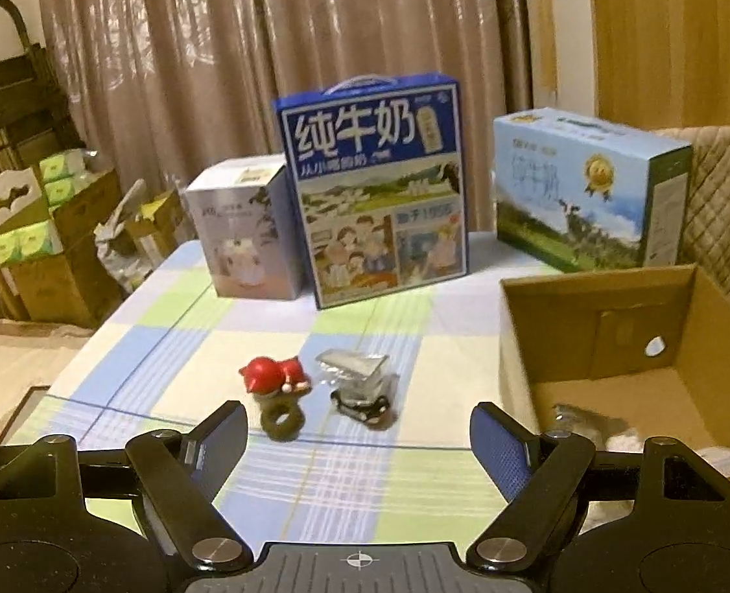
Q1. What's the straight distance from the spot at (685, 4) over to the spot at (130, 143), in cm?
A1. About 185.1cm.

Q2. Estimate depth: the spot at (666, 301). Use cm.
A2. About 41.6cm.

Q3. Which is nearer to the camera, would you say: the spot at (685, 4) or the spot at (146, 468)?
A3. The spot at (146, 468).

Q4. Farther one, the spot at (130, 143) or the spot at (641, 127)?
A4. The spot at (130, 143).

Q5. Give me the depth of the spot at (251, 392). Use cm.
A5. About 50.1cm.

